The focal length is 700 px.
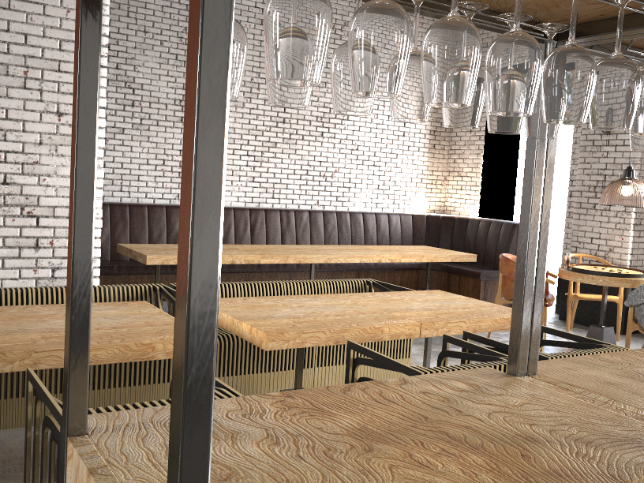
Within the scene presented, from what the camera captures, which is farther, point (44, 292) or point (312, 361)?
point (312, 361)

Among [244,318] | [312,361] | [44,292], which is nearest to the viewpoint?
[244,318]

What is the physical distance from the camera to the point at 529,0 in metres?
1.57

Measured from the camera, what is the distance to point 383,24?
104cm

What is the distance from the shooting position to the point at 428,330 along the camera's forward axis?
161 inches

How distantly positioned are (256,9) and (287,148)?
1.86 m

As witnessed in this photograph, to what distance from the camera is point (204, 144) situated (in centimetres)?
76

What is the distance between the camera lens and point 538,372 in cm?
198

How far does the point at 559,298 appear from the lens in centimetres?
918

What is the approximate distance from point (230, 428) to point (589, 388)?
992 millimetres

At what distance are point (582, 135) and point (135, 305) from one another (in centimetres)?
641

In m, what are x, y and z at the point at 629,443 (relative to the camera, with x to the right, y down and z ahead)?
(0.63, 0.42, 1.44)

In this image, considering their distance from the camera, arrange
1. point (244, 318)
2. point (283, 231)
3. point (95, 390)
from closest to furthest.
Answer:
point (244, 318) → point (95, 390) → point (283, 231)

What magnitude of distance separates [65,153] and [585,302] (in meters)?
6.30

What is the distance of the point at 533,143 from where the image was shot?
1.87 metres

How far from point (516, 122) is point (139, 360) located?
2.19 m

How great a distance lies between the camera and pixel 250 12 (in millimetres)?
9081

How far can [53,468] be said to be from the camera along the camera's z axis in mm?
2864

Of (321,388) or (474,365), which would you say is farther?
(474,365)

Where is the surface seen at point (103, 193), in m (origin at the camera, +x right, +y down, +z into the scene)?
(-2.60, -0.57, 8.35)

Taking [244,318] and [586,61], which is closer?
[586,61]

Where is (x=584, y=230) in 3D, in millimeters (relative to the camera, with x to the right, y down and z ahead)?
(3190, -130, 8490)

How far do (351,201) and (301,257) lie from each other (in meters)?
3.08
